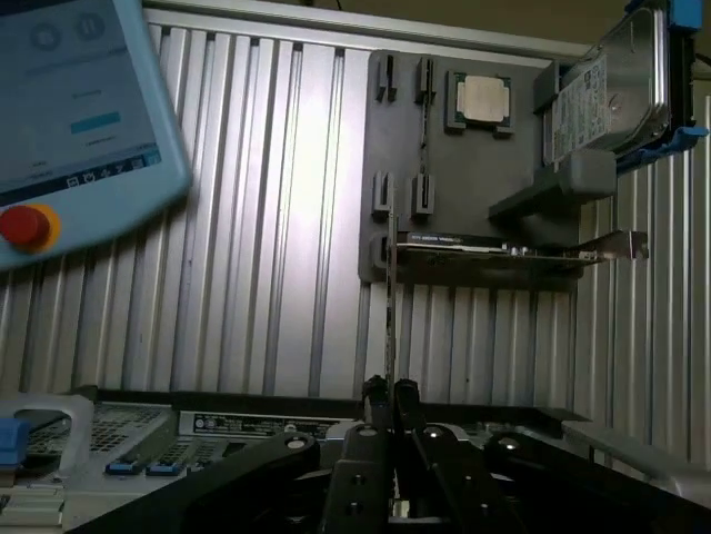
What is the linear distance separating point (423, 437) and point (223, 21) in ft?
1.378

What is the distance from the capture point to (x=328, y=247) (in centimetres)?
39.1

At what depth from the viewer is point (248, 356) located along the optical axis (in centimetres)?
37.7

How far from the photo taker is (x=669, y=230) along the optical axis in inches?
16.90

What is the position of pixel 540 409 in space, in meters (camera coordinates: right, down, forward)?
(0.164, 0.122, 0.385)

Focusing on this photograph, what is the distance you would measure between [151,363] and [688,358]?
1.629 feet

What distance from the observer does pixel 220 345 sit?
37.5 cm

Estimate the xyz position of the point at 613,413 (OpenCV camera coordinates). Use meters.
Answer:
(0.242, 0.132, 0.405)

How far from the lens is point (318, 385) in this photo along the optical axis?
38.2cm

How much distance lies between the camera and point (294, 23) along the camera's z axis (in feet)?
1.343

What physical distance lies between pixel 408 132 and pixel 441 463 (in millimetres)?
349

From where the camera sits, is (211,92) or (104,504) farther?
(211,92)

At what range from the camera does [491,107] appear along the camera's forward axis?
1.293 feet

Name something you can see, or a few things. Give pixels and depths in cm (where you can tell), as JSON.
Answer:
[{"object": "ribbed table", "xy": [277, 221], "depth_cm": 38.9}, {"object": "ram", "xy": [390, 288]}]

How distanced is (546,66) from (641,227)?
184mm

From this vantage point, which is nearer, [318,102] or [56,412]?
[56,412]

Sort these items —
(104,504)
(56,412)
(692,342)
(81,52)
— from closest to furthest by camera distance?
(104,504)
(56,412)
(81,52)
(692,342)

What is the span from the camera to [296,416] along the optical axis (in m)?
0.363
